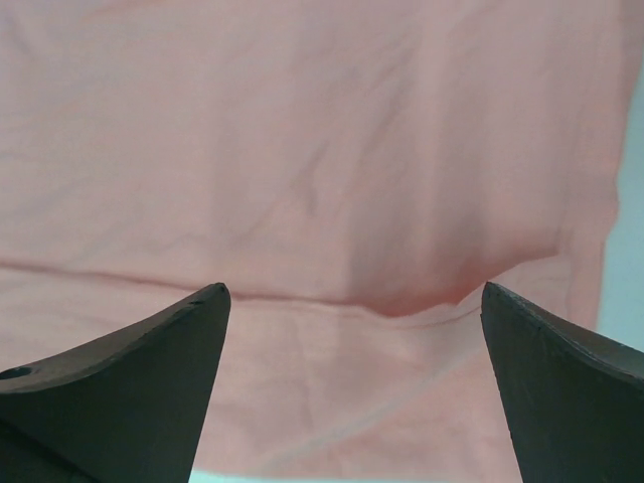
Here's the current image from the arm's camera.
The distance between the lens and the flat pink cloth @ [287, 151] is 24.9 centimeters.
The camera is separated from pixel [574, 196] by 22.5 centimeters.
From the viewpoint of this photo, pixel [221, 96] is 25.6 centimeters away.
